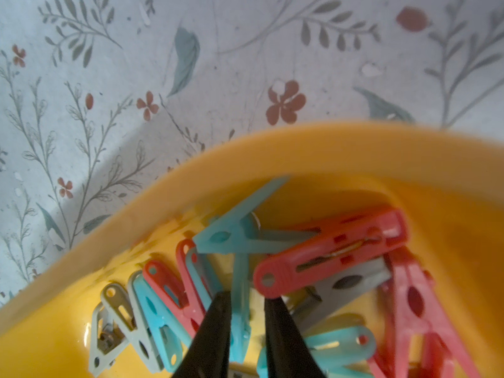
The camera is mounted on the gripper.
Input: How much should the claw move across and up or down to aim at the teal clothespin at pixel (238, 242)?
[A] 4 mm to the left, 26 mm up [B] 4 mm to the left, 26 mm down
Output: [A] 4 mm to the left, 26 mm up
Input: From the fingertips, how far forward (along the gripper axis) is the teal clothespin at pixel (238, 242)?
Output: 9 mm.
